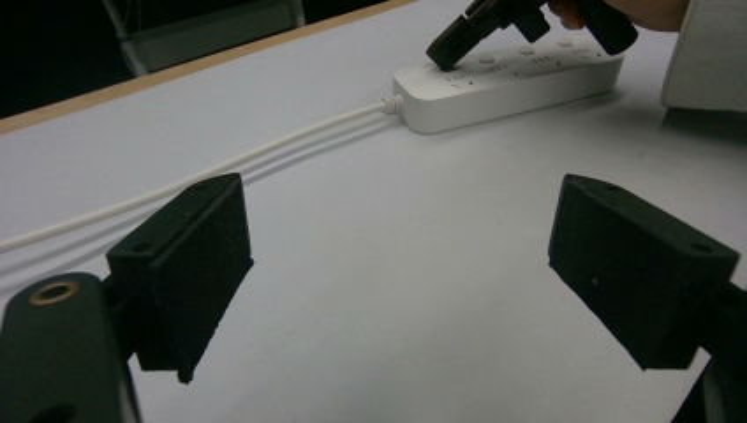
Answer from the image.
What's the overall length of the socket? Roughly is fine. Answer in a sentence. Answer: Lengthwise, the socket comes in at around 196 millimeters.
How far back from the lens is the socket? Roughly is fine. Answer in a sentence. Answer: The distance between the camera and the socket comes out to 311 millimeters.
